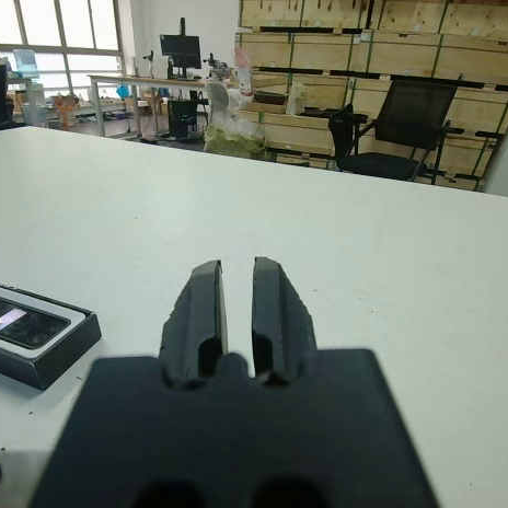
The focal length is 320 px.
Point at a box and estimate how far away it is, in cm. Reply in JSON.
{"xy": [38, 369], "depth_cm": 17.6}
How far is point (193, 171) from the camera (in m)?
0.599
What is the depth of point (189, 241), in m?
0.349
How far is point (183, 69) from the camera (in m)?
3.286
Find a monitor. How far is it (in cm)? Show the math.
Pixel: (182, 48)
Endpoints: (162, 52), (199, 52)
Apparent span = 199 - 162 = 37 px
Actual span ~ 37.1 cm
Distance from the camera = focal length * actual span / apparent span = 320 * 37.1 / 37 = 320.9 cm
